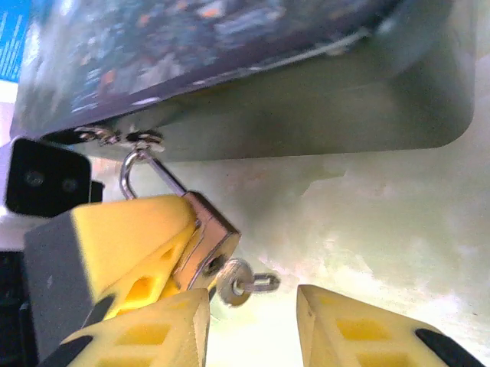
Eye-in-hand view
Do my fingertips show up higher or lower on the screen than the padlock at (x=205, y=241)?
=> Lower.
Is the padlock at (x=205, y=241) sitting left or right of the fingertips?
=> Left.
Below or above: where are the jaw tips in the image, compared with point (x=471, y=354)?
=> Above.
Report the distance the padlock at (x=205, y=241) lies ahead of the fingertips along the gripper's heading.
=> 0.014 m.
